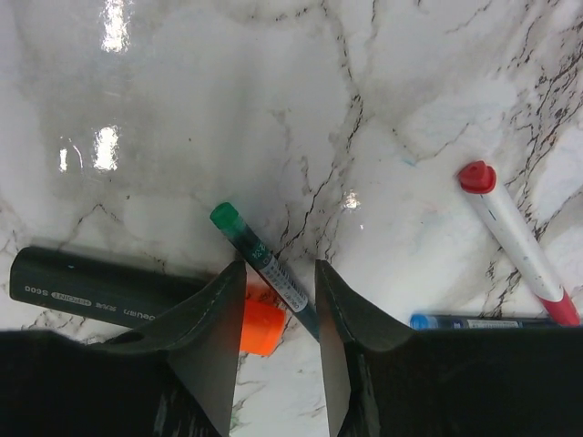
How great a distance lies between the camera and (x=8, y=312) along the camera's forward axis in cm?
15.1

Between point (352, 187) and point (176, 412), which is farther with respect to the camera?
point (352, 187)

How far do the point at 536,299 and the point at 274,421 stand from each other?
0.551 ft

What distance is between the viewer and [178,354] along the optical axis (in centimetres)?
6.0

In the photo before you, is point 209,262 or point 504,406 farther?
point 209,262

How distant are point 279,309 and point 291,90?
0.092 meters

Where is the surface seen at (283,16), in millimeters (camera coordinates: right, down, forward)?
(-3, -59, 103)

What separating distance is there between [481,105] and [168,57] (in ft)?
0.346

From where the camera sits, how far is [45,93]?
10.6cm

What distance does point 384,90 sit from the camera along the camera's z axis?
0.118 m

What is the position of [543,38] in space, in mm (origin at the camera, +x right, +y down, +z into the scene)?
(81, -59, 115)

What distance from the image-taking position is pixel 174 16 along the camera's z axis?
10.0 centimetres

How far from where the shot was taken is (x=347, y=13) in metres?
0.104

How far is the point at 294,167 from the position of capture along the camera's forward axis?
13.0cm

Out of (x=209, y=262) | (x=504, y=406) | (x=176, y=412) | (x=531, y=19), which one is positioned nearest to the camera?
(x=504, y=406)

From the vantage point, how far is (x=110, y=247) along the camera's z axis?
0.455ft

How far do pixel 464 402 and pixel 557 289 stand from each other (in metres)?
0.177

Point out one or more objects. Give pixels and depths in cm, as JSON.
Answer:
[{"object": "thin green-tipped pen", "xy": [269, 264], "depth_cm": 14.4}, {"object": "orange cap", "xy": [260, 329], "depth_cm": 15.2}, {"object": "red-capped pen", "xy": [510, 237], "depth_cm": 14.7}, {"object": "black highlighter", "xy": [92, 287], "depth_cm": 13.4}]
